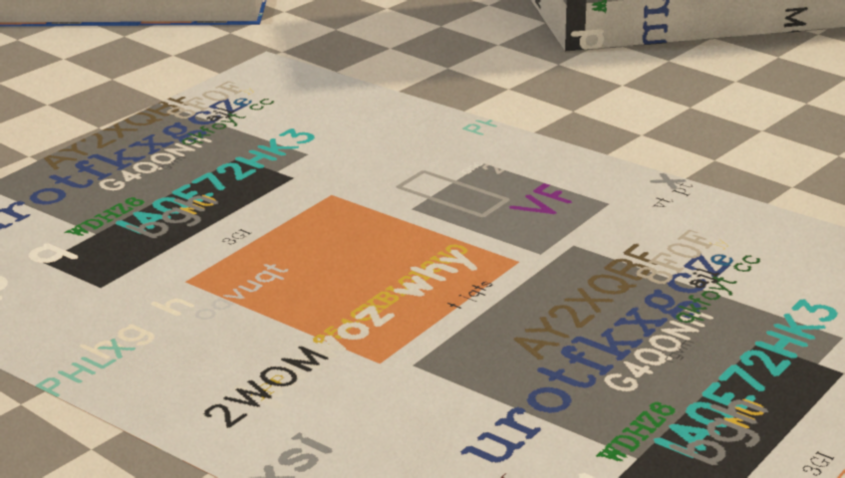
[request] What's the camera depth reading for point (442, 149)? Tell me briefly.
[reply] Maybe 0.564 meters.
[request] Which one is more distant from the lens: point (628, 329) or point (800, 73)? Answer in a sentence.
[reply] It would be point (800, 73).
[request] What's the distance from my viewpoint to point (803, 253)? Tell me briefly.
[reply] Looks like 0.499 meters.
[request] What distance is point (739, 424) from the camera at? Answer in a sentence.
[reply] It's 0.423 meters away.
